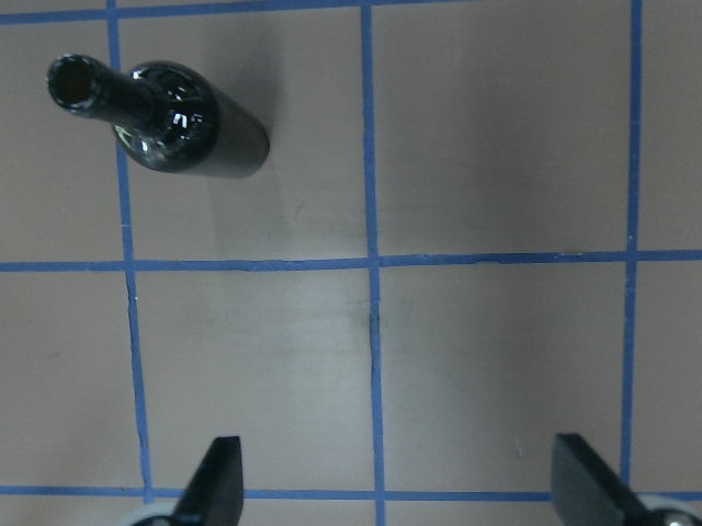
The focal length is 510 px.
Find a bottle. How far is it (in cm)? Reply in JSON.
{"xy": [171, 121], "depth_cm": 30.3}
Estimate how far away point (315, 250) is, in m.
0.490
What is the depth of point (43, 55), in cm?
48.3
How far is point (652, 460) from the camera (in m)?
0.495
